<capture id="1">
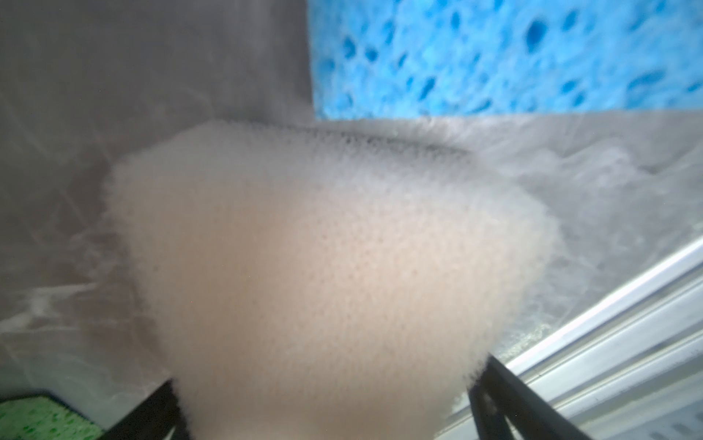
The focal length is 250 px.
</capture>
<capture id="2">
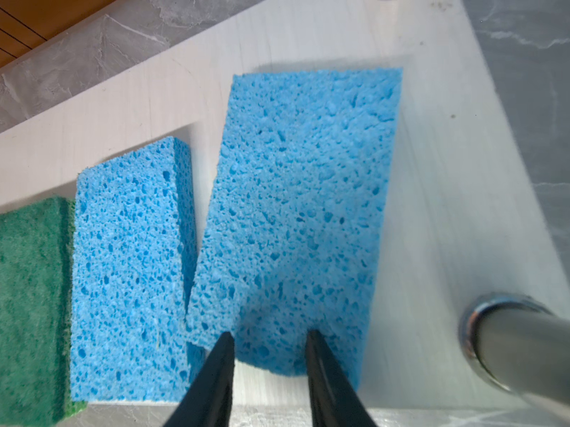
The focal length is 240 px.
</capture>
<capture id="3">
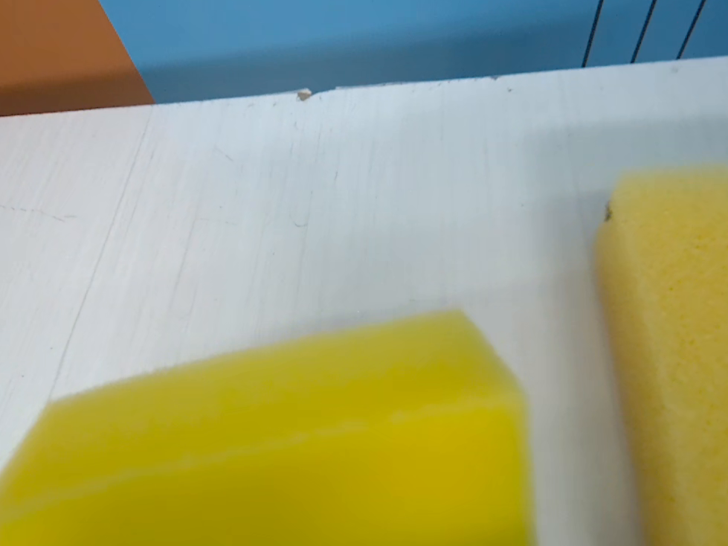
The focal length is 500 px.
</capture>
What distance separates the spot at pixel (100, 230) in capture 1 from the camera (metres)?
0.068 metres
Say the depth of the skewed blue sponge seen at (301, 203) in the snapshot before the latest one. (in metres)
0.104 metres
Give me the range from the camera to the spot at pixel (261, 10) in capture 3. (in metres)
0.322 metres
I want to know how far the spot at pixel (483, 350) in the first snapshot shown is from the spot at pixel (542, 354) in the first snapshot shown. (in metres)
0.032 metres
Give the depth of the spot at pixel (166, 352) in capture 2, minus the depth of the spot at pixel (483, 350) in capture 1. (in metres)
0.032 metres
